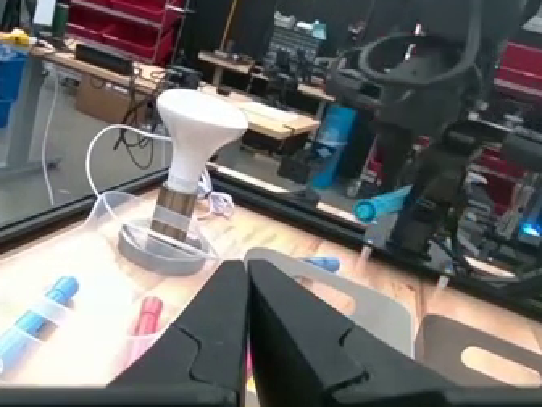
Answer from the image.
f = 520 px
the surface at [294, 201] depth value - 874mm
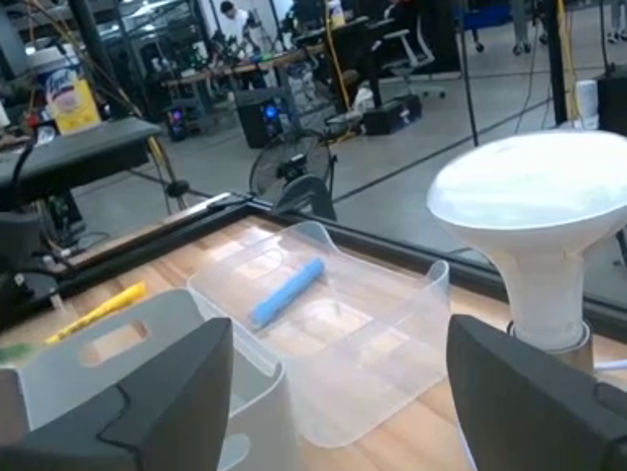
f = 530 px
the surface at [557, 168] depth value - 232mm
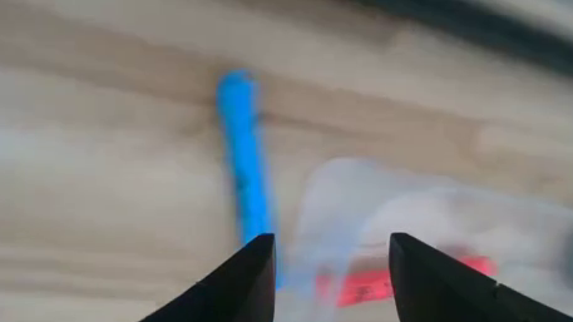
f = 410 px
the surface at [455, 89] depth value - 237mm
